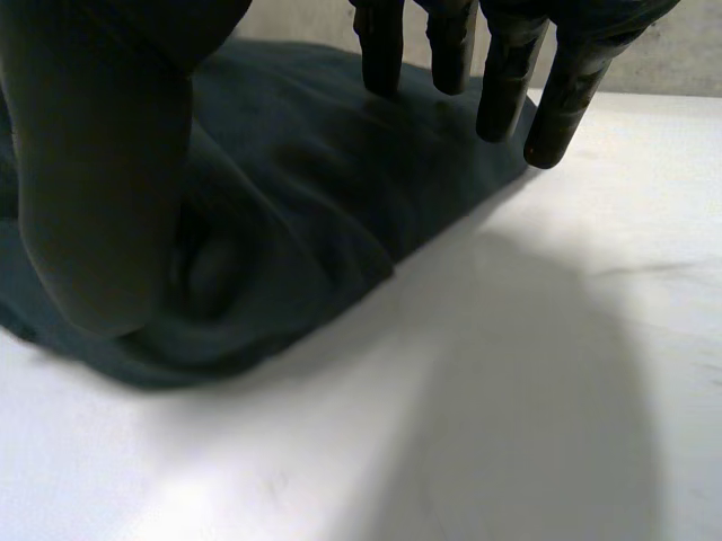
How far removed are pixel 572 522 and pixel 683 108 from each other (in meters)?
0.512

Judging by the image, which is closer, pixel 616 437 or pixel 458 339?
pixel 616 437

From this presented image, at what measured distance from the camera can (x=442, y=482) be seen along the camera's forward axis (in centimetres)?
9.8

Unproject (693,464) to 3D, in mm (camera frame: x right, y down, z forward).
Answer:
(76, 45, 99)

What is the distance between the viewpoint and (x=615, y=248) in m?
0.187

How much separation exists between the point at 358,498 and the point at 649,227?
0.184 metres

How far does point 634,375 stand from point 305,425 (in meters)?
0.092

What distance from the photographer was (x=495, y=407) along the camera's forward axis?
11.6 cm

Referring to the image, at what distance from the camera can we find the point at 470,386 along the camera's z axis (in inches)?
4.84

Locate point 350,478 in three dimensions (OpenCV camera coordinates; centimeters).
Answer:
(-0.2, 4.9, 10.3)

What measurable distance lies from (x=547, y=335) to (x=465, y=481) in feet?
0.200

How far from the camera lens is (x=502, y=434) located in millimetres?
108

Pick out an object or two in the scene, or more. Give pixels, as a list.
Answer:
- cloth [295,192]

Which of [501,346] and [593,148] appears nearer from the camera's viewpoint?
[501,346]

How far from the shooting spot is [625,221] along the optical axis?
20.9 centimetres

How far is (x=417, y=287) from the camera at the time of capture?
0.546 feet

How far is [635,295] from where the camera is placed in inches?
6.16

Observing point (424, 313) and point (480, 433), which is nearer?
point (480, 433)
